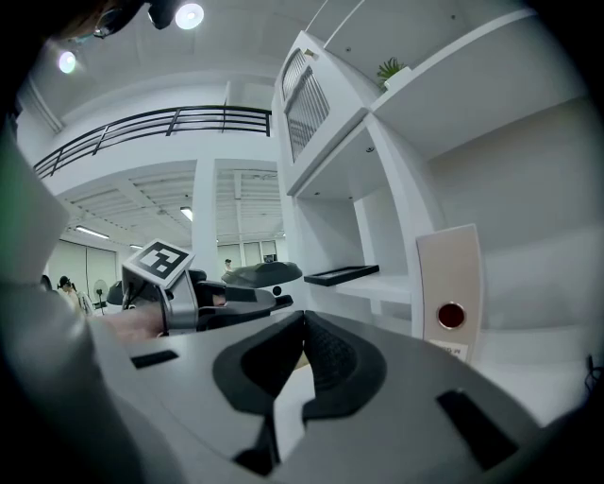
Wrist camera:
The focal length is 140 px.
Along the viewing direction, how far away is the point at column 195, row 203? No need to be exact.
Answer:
Approx. 1.27 m.
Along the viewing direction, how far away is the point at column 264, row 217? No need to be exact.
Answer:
Approx. 3.88 m.
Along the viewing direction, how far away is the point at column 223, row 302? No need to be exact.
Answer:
Approx. 0.14 m.
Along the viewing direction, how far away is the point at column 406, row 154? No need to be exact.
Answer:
Approx. 0.17 m.
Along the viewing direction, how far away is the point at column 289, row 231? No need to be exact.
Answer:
Approx. 1.47 m.
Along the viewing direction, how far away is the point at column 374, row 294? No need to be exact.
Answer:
Approx. 0.19 m.
